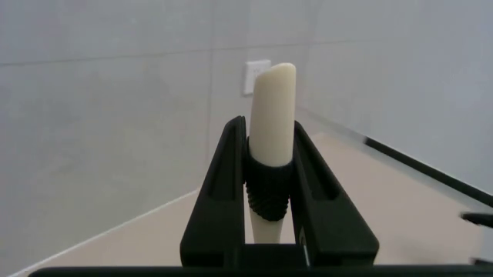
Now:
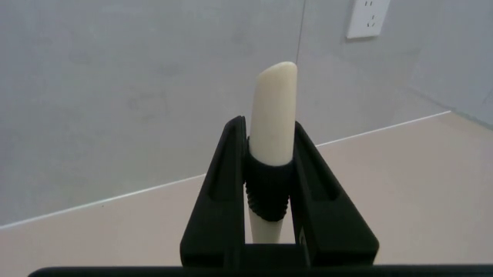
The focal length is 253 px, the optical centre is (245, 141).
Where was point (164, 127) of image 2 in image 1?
[103, 182]
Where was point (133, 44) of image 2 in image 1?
[74, 118]
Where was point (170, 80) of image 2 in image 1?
[108, 142]
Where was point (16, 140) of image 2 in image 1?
out of view
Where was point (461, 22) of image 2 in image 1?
[323, 74]
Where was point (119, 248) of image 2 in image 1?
out of view
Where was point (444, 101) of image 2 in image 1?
[323, 126]
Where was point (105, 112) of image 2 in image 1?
[44, 179]
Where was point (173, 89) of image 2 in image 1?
[111, 149]
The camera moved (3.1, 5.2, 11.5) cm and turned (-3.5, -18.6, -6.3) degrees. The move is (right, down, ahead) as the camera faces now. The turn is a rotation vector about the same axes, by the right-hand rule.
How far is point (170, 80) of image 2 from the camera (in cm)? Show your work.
In image 1: (108, 142)
Lens distortion: small
With the camera's turn undone = (108, 142) rotated by (3.5, 18.6, 6.3) degrees = (202, 118)
Disparity in y = 118 - 80 = 38 px
Pixels from centre = 118 - 141 = -23 px
Depth = (focal length * move down - pixels from centre * move ahead) / disparity = (253 * 5.2 - (-23) * 11.5) / 38 = (1315.6 - (-264.5)) / 38 = 1580.1 / 38 = 41.6 cm
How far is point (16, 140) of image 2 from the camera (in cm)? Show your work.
In image 1: out of view, so can't triangulate
Depth by eye: about 37.1 cm
